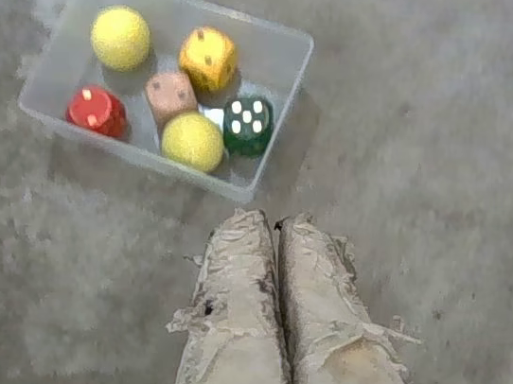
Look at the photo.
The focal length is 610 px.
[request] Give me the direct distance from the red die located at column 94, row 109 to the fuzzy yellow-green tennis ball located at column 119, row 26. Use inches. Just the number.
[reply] 3.9
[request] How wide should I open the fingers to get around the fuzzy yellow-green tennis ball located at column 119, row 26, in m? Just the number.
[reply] 0.066
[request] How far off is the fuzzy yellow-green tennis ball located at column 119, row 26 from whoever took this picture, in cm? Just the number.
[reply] 66.3
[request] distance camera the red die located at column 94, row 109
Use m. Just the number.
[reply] 0.652
